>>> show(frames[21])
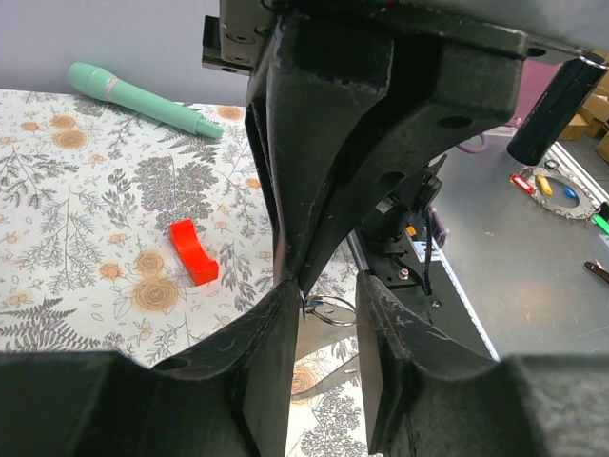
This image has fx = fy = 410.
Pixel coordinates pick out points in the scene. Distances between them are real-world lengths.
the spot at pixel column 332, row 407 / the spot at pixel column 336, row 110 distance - 0.360m
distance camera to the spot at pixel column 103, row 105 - 0.634m
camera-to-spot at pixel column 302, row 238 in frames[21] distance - 0.138m
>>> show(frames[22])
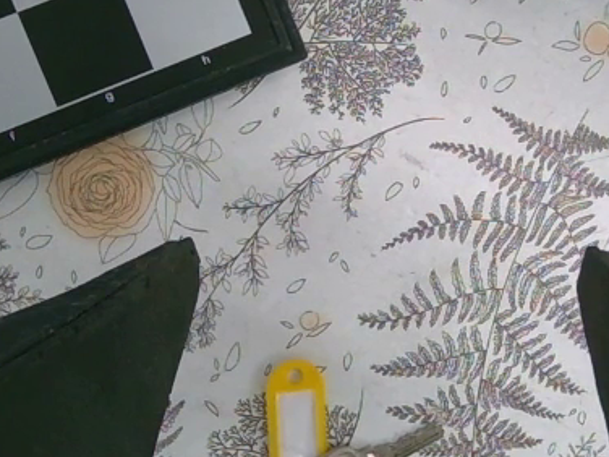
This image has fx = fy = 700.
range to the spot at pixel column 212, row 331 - 0.274m
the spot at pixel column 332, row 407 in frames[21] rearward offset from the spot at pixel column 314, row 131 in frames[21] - 0.293m
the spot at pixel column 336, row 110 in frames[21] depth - 0.085m
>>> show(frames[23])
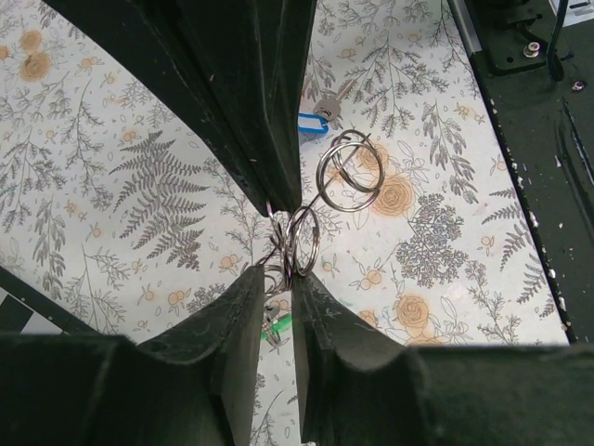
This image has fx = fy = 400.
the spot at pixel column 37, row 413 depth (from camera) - 0.029m
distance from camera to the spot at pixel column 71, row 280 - 0.380m
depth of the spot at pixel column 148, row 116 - 0.421m
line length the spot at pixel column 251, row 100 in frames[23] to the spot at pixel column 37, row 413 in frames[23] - 0.080m
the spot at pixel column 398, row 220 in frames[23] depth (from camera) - 0.367m
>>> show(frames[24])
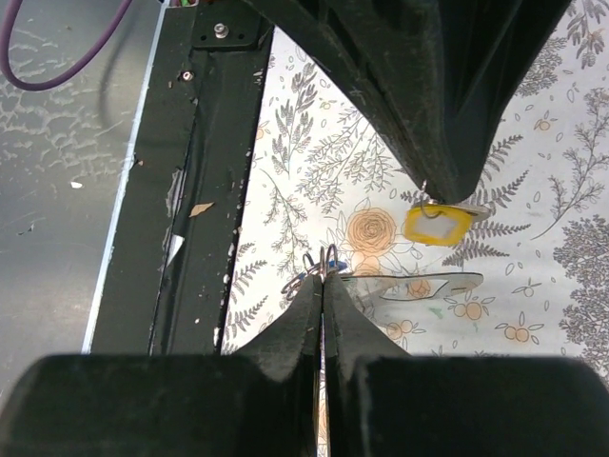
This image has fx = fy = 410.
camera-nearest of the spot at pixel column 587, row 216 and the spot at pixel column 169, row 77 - the spot at pixel column 587, row 216
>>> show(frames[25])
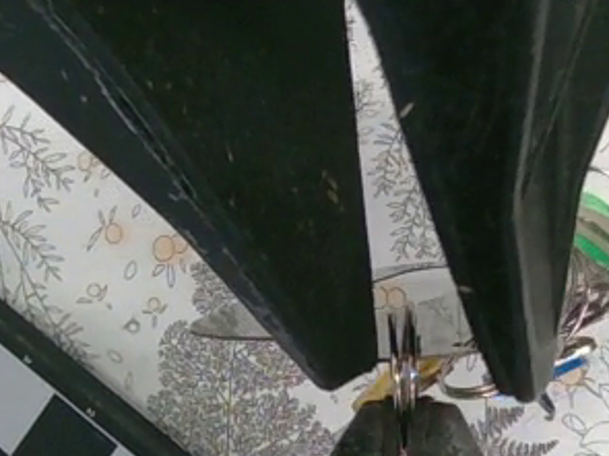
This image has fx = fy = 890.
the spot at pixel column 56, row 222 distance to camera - 0.410m
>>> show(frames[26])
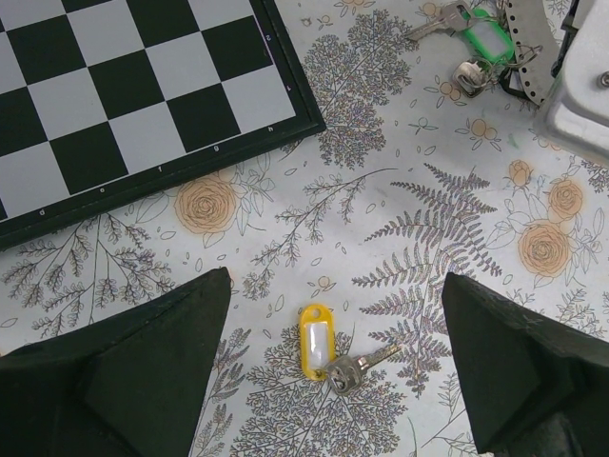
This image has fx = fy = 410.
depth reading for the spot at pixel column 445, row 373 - 0.268m
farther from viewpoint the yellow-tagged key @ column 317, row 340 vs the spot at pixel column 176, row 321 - the yellow-tagged key @ column 317, row 340
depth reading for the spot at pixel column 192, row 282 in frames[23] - 0.369m
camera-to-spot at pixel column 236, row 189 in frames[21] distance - 0.567m
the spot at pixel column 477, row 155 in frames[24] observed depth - 0.118m
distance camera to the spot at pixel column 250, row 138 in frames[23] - 0.105m
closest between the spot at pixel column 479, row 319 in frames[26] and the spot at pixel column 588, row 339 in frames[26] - the spot at pixel column 588, row 339 in frames[26]
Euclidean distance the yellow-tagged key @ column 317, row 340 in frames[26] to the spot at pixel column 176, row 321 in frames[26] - 0.167m
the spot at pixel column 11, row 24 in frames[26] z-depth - 0.260m
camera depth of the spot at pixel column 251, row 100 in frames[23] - 0.095m
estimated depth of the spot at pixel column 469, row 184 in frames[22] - 0.263m
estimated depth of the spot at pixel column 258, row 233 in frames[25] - 0.110m
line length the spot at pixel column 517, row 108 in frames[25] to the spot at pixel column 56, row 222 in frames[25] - 0.352m
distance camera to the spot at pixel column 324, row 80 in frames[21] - 0.075m
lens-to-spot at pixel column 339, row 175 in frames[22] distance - 0.266m
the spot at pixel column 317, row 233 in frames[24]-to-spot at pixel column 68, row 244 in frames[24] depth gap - 0.061m
